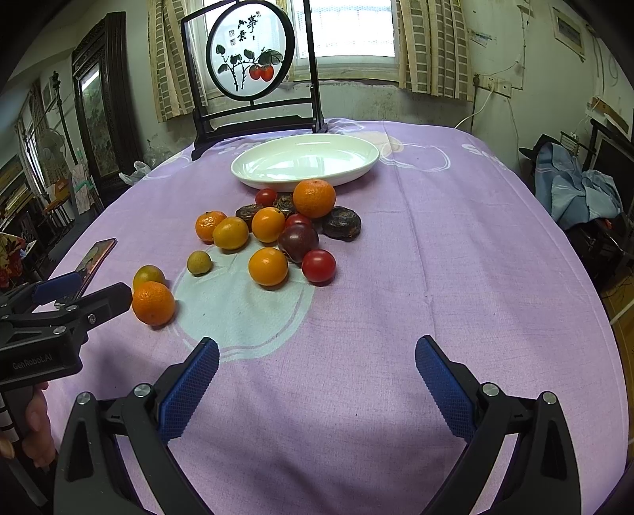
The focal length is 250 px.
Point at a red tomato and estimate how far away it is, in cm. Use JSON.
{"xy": [317, 263], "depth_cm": 21.0}
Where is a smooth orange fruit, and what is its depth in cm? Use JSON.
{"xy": [153, 301], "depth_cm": 18.0}
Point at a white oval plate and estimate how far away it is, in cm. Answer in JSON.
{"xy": [337, 159], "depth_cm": 41.9}
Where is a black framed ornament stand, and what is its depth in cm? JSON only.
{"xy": [208, 136], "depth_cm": 58.7}
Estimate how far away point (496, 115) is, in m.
0.782
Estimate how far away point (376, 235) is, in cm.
26.5
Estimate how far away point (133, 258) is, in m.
0.280
